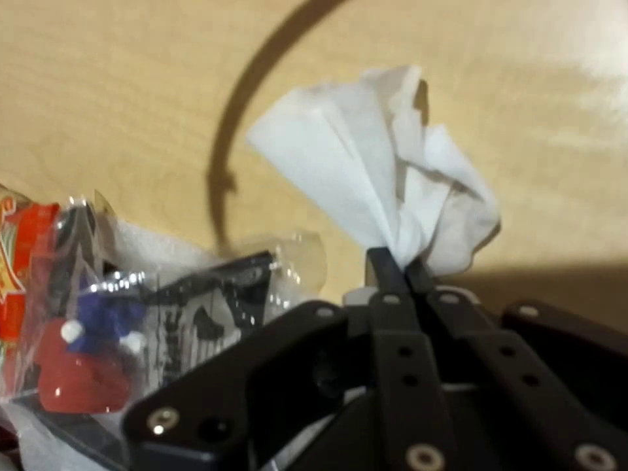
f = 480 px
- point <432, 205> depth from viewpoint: 16 cm
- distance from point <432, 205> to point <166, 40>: 16 cm
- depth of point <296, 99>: 16 cm
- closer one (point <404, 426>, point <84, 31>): Point <404, 426>
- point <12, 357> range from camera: 23 cm
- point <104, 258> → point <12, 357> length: 6 cm
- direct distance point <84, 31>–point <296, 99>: 17 cm
